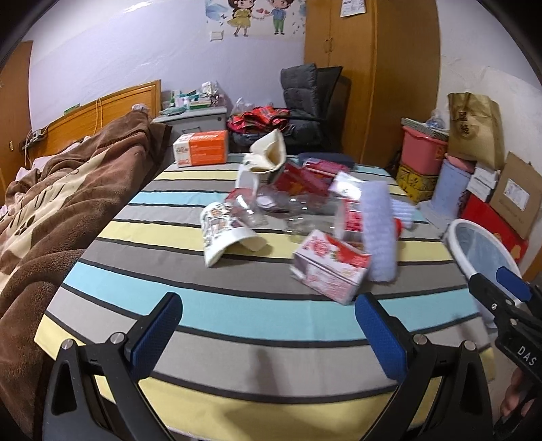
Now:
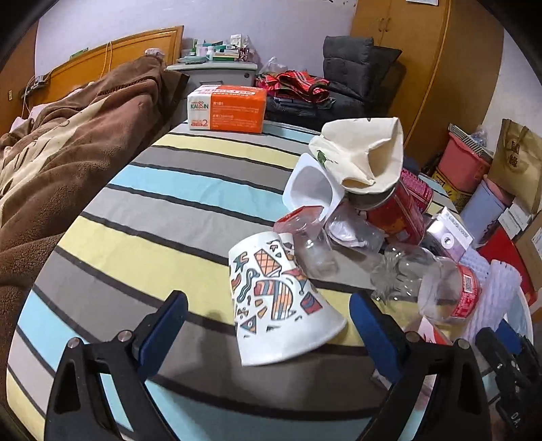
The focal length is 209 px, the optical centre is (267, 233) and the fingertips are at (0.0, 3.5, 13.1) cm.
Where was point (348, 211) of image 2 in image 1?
[268, 189]
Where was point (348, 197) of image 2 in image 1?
[266, 181]
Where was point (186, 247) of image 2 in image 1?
[179, 223]
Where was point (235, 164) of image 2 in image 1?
[208, 183]
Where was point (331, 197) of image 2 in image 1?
[254, 182]
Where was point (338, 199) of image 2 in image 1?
[256, 182]
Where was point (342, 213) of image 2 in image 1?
[264, 191]
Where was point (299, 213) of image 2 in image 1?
[234, 193]
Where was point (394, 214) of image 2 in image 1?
[289, 181]
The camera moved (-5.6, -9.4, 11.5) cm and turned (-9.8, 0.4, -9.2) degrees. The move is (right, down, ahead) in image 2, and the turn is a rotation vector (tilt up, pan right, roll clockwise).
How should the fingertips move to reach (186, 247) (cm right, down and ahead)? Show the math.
In image 1: (179, 223)
Lens distortion: small
With the camera's turn undone = (179, 223) rotated by (9.8, -0.4, 9.2) degrees = (180, 172)
Disparity in y = 172 - 247 = -75 px
Pixels from centre = 172 - 233 = -61 px
Depth = (focal length · move down - pixels from centre · move ahead) / disparity = (209 · (-9.4) - (-61) · 11.5) / (-75) = (-1964.6 - (-701.5)) / (-75) = -1263.1 / (-75) = 16.8 cm
Right of the camera ≈ -6.9 cm
Down from the camera ≈ 1.1 cm
From the fingertips = (right, down, depth) - fingertips = (-6.9, 1.1, 16.8) - (0.0, 3.5, 13.1) = (-6.9, -2.4, 3.7) cm
Between the fingers? no
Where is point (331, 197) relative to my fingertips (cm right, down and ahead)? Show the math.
In image 1: (254, 182)
Lens distortion: small
With the camera's turn undone = (254, 182) rotated by (9.8, -0.4, 9.2) degrees = (264, 141)
Disparity in x = 264 - 331 = -67 px
Pixels from centre = 264 - 267 = -3 px
Depth = (focal length · move right - pixels from centre · move ahead) / disparity = (209 · (-5.6) - (-3) · 11.5) / (-67) = (-1170.4 - (-34.5)) / (-67) = -1135.9 / (-67) = 17.0 cm
Right of the camera ≈ 5.4 cm
Down from the camera ≈ -3.1 cm
From the fingertips = (right, down, depth) - fingertips = (5.4, -3.1, 17.0) - (0.0, 3.5, 13.1) = (5.4, -6.6, 3.9) cm
Between the fingers? no
